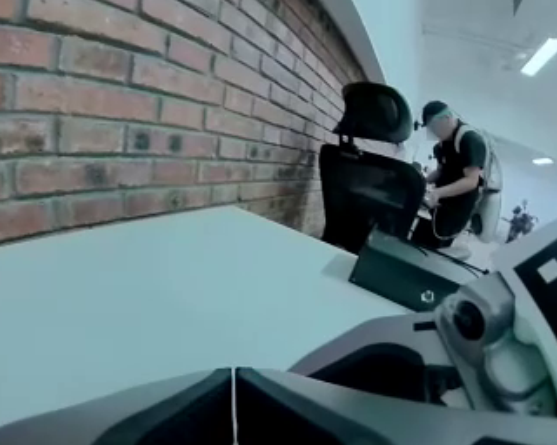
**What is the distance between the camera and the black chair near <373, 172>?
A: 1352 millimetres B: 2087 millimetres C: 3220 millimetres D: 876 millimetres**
D

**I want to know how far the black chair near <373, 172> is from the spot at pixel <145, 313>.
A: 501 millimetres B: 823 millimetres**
B

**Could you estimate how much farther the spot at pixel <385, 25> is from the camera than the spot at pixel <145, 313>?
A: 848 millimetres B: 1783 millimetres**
A

